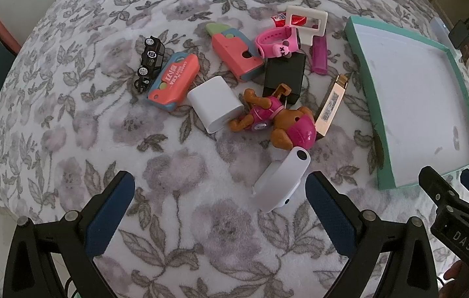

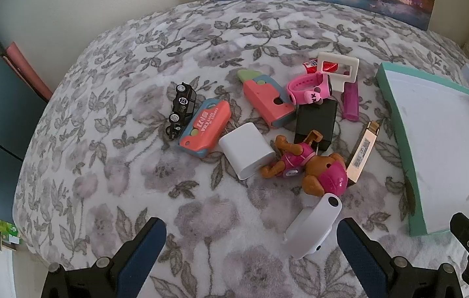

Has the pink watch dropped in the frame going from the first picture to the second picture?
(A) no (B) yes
(B) yes
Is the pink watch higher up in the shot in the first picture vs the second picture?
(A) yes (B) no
(A) yes
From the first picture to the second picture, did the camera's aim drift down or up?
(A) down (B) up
(B) up
